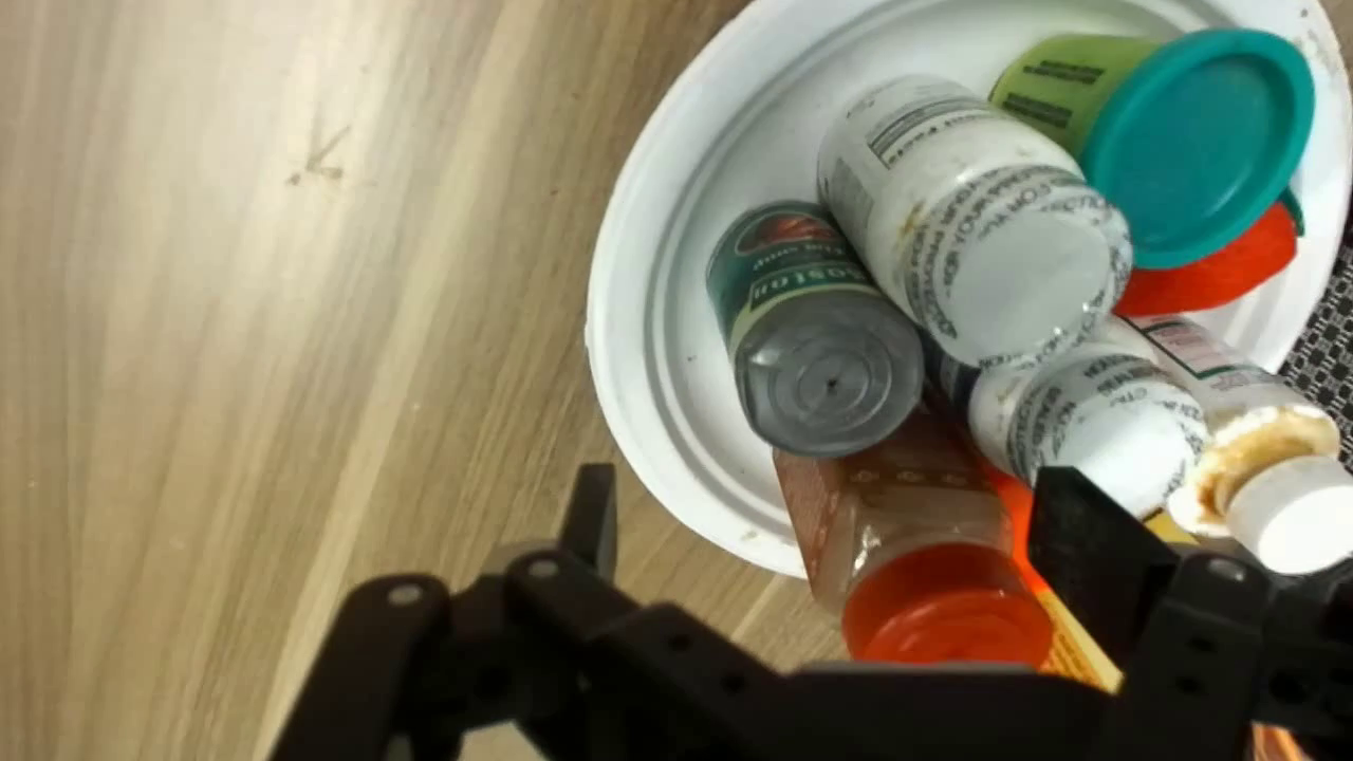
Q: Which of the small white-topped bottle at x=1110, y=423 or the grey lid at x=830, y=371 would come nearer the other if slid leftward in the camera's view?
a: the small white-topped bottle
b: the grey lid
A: a: the small white-topped bottle
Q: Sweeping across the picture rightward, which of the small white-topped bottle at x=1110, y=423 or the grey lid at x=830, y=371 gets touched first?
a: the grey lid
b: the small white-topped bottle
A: a: the grey lid
